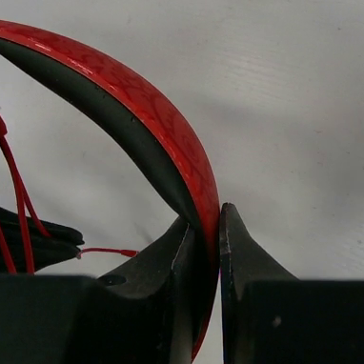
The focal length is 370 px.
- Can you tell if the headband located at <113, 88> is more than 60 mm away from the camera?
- yes
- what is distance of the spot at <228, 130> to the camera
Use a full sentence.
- The spot at <228, 130> lies at roughly 294 mm from the camera.
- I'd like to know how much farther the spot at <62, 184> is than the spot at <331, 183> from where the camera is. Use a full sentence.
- The spot at <62, 184> is more remote from the camera than the spot at <331, 183> by 215 mm.
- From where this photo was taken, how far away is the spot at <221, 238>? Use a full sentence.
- In this image, the depth of the spot at <221, 238> is roughly 114 mm.
